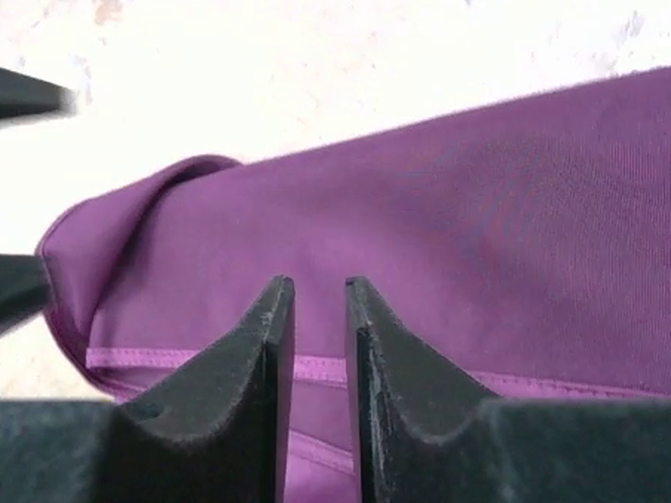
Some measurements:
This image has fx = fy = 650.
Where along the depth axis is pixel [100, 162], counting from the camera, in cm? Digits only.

31.2

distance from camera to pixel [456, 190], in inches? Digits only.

7.2

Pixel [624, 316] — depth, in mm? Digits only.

161

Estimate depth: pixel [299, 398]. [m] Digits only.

0.222

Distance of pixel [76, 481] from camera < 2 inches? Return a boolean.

True

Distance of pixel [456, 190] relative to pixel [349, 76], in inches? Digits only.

2.7

